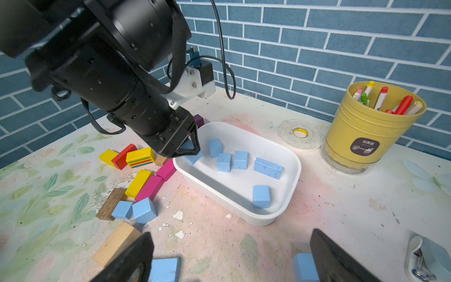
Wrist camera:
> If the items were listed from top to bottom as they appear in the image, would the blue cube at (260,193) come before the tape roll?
no
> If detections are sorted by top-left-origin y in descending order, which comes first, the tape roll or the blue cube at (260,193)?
the blue cube
